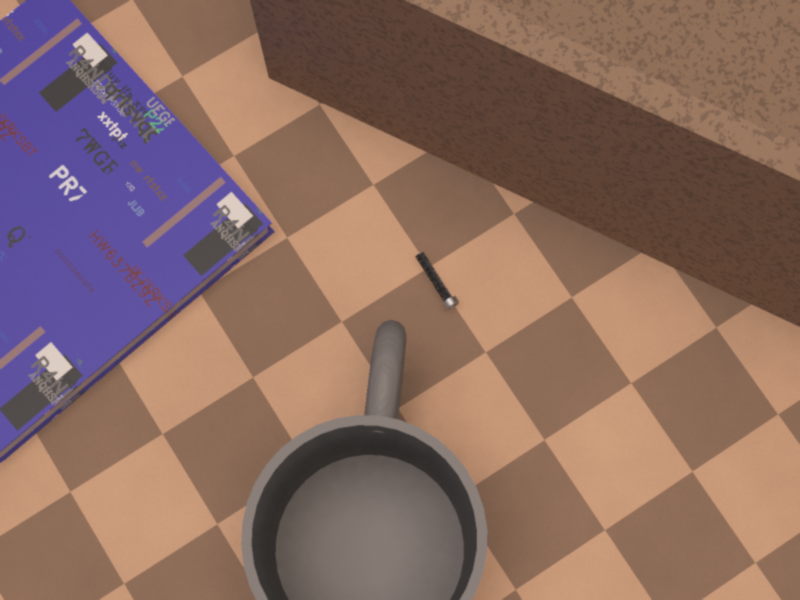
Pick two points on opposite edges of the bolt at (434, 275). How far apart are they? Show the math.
Physical span ≈ 2.4 cm
Edges: (422, 252), (452, 307)
Apparent span = √((452 - 422)² + (307 - 252)²) = 63 px
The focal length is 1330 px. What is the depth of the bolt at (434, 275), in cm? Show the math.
Distance from the camera = focal length × physical span / apparent span = 1330 × 2.4 / 63 = 50.7 cm
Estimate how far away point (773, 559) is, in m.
0.47
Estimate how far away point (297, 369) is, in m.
0.48
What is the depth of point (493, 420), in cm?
47.9
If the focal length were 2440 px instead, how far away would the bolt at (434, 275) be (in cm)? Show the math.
Distance from the camera = focal length × physical span / apparent span = 2440 × 2.4 / 63 = 93.0 cm
